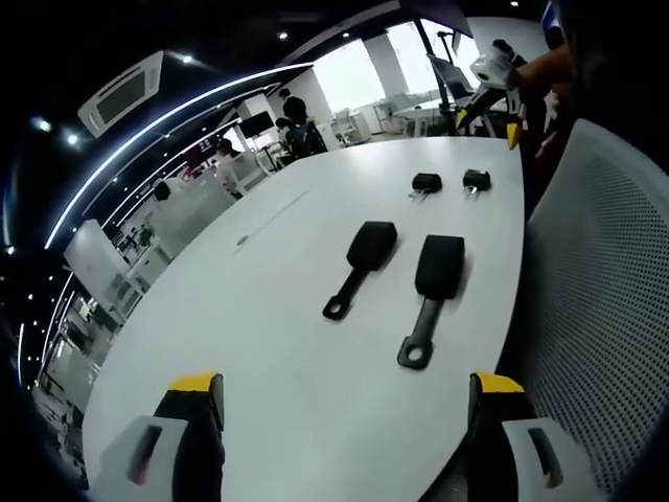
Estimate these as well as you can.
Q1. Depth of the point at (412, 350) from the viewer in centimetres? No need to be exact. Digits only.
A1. 20

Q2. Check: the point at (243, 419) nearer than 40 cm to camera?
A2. Yes.

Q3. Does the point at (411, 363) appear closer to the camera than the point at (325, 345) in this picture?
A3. Yes.

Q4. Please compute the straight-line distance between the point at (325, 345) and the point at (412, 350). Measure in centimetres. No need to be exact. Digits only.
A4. 10

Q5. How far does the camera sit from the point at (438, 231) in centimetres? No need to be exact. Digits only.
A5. 31

